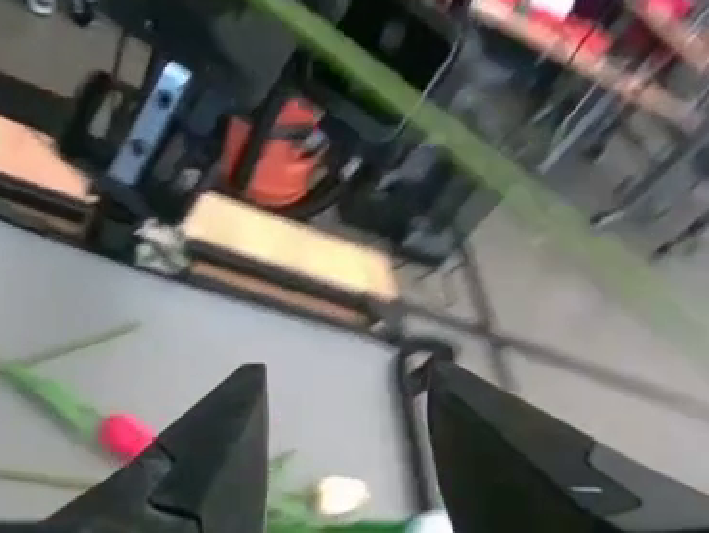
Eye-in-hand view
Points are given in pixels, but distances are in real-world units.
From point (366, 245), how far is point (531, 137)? 200 cm
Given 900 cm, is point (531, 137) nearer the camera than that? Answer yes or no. Yes
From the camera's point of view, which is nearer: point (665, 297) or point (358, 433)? Point (358, 433)
